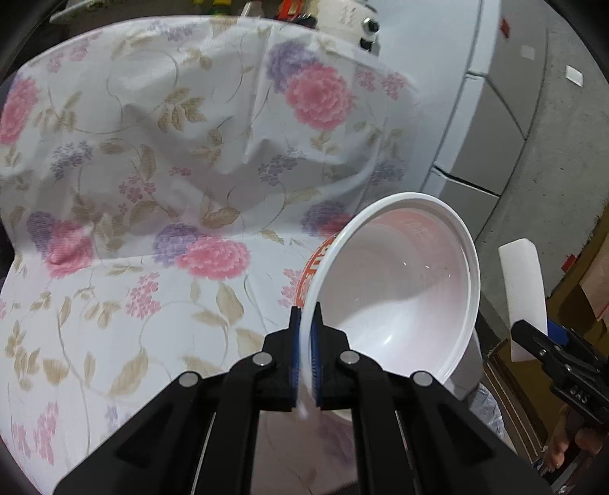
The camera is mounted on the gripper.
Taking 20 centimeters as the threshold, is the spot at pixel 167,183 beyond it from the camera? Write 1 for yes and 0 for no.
1
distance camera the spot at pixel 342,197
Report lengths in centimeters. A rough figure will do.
Estimated at 39 centimeters.
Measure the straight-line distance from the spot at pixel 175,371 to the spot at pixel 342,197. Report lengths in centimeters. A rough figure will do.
Just about 36 centimeters.
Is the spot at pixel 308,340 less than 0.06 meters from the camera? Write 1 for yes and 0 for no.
0
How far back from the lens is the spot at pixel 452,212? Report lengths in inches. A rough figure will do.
Estimated at 5 inches.
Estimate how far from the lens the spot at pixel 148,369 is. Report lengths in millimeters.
The depth is 159 millimeters.
